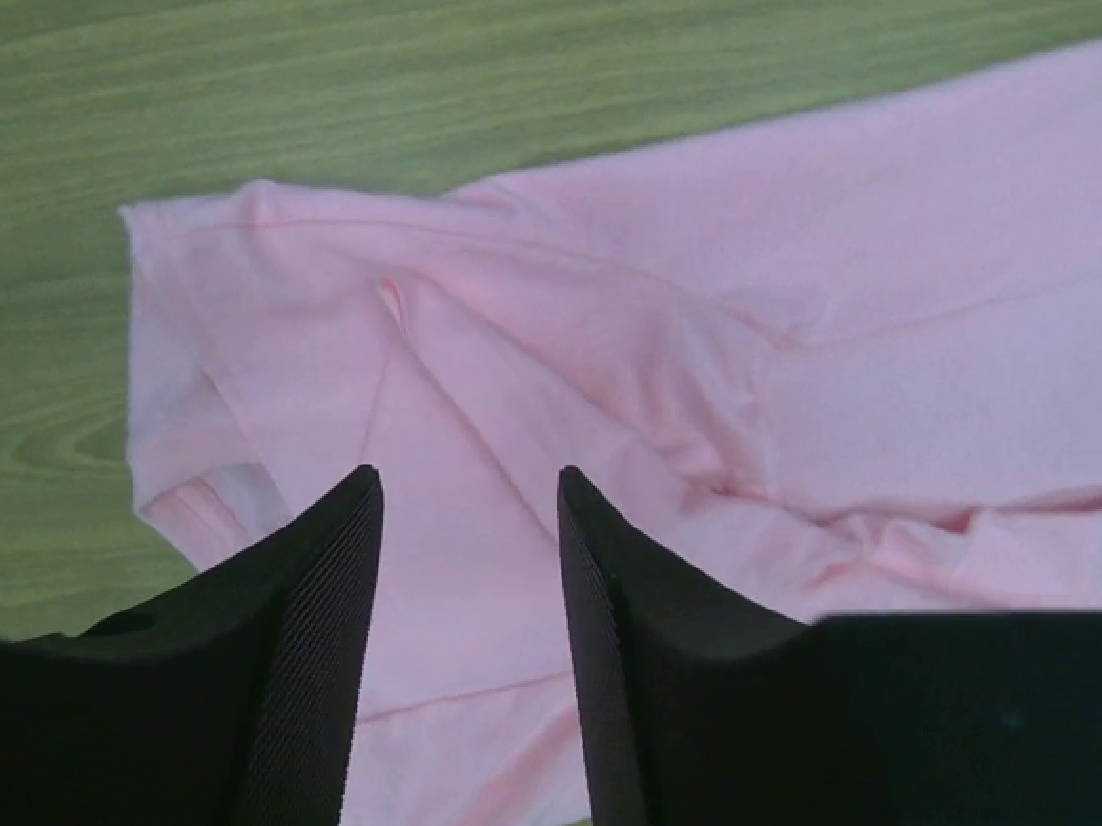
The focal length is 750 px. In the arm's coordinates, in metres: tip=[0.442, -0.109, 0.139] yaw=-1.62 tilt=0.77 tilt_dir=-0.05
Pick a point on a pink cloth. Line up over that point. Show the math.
Pink cloth: pixel (807, 334)
Where the gripper would land: (481, 399)
Offset right in the picture ≈ 0.115 m
Offset up in the picture ≈ 0.022 m
Picture right, in the arm's axes = (cos(yaw), sin(yaw)) = (cos(-1.62), sin(-1.62)) = (-0.049, -0.999)
Picture up, in the arm's axes = (-sin(yaw), cos(yaw)) = (0.999, -0.049)
Move = offset right × picture right + offset up × picture up = 0.115 × (-0.049, -0.999) + 0.022 × (0.999, -0.049) = (0.016, -0.116) m
Target = tip + move = (0.442, -0.109) + (0.016, -0.116) = (0.458, -0.225) m
Distance to move = √(0.016² + (-0.116)²) = 0.117 m
Lined up to begin with (within 0.02 m)? 0.117 ≥ 0.02, so no
